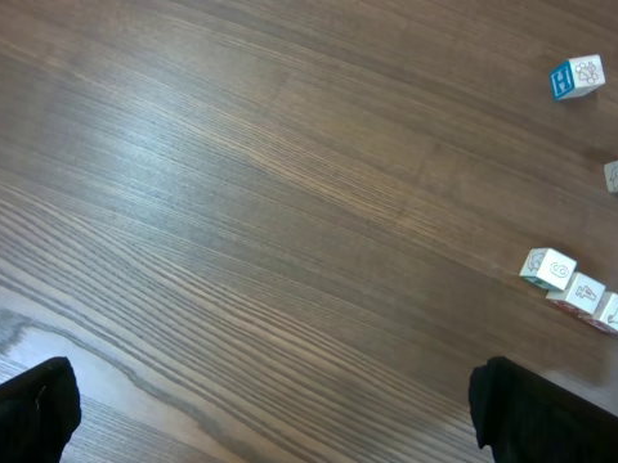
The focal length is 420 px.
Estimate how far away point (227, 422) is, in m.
0.397
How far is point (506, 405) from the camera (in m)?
0.087
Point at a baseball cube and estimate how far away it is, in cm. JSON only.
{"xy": [547, 269], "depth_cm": 38.3}
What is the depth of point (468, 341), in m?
0.407
